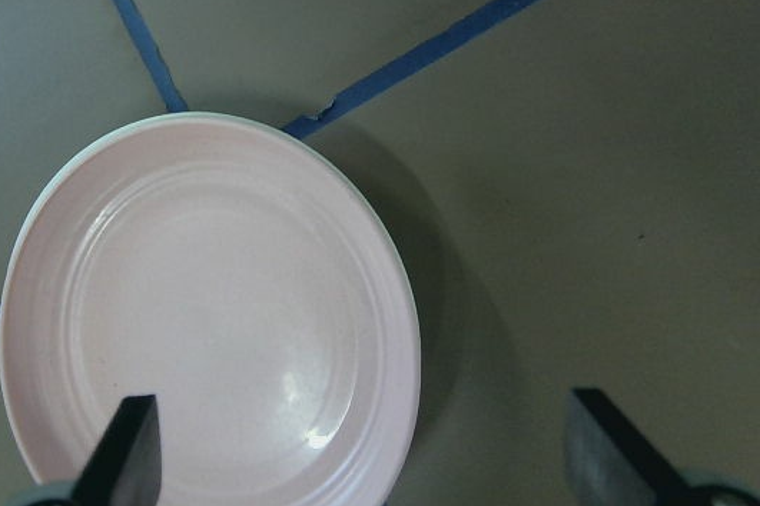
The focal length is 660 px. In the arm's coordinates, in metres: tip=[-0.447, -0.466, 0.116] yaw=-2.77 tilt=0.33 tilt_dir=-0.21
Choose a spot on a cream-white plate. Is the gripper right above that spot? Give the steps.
Cream-white plate: pixel (198, 265)
Spot straight below the gripper: (416, 328)
Gap right in the picture: about -0.104 m
Gap up in the picture: about 0.023 m
Picture right, in the arm's axes = (cos(yaw), sin(yaw)) = (cos(-2.77), sin(-2.77)) = (-0.932, -0.363)
Picture up, in the arm's axes = (-sin(yaw), cos(yaw)) = (0.363, -0.932)
Move = gap right * picture right + gap up * picture up = -0.104 * (-0.932, -0.363) + 0.023 * (0.363, -0.932) = (0.105, 0.016) m
Goal = tip + move = (-0.447, -0.466) + (0.105, 0.016) = (-0.342, -0.450) m
Length of the move = sqrt(0.105^2 + 0.016^2) = 0.106 m
Lined up (within 0.02 m)? 0.106 >= 0.02, so no
